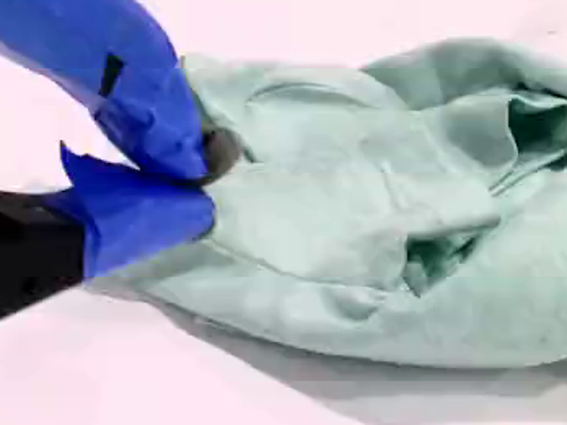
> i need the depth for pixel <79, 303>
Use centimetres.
Relative to the camera, pixel <79, 303> sits at a depth of 18.3cm.
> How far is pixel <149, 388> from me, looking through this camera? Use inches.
Relative to the camera, pixel <149, 388> sits at a depth of 5.9in.
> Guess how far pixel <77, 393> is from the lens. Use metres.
The distance between the lens and pixel <77, 393> is 0.153m.
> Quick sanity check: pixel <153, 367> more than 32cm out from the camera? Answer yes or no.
No
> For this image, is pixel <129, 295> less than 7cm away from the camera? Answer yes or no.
No
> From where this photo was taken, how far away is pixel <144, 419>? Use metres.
Relative to the camera, pixel <144, 419> sits at a depth of 0.143m.
